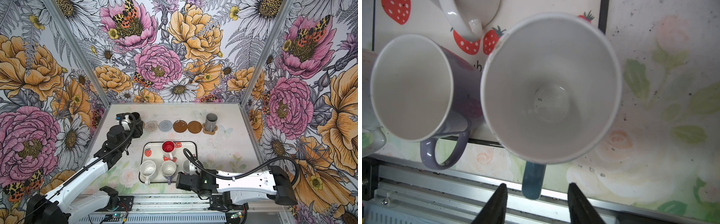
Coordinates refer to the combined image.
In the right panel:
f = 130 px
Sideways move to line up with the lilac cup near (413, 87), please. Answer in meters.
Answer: 0.137 metres to the left
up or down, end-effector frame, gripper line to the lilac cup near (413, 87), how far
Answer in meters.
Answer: 0.054 metres up
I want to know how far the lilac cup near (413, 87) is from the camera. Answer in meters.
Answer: about 0.140 metres
